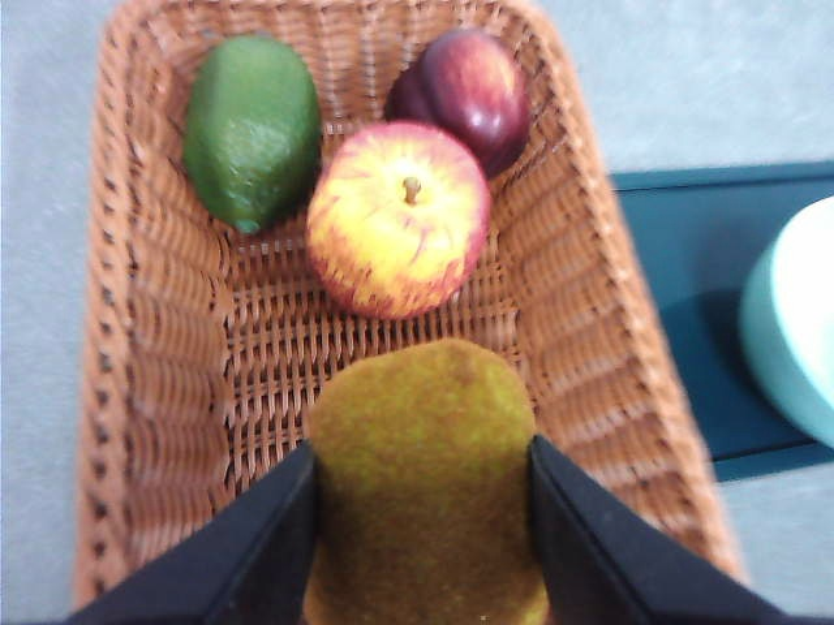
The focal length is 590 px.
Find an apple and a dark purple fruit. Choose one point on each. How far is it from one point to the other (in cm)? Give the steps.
Apple: pixel (399, 218), depth ≈ 20.6 cm
Dark purple fruit: pixel (473, 91), depth ≈ 24.0 cm
Gap across the image ≈ 6.3 cm
Depth gap = 24.0 − 20.6 = 3.4 cm
Distance = √(gap across the image² + depth gap²) = √(6.3² + 3.4²) = 7.2 cm
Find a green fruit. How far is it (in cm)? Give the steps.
Location: (250, 126)
Edge pixels: (245, 233), (258, 36)
Apparent size = √((258 − 245)² + (233 − 36)²) = 197 px
True size ≈ 8.1 cm
Distance from the camera = focal length × true size ÷ apparent size = 590 × 8.1 ÷ 197 = 24.3 cm
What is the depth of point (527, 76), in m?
0.276
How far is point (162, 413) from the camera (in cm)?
20.1
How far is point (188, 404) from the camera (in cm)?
21.7
